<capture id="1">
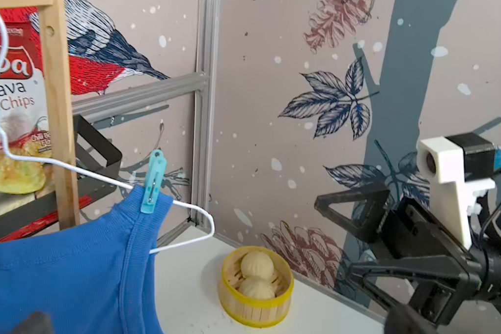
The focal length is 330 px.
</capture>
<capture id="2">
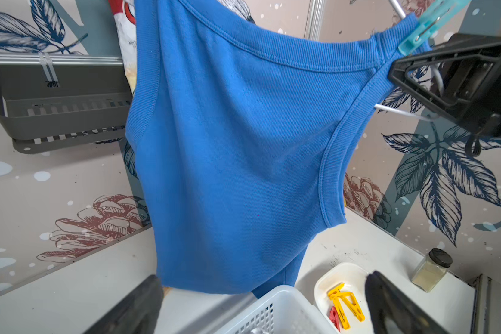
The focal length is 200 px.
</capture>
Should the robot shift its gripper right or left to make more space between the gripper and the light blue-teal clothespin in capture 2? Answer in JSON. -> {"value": "left"}
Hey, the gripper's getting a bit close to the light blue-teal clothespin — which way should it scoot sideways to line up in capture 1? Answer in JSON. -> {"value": "left"}
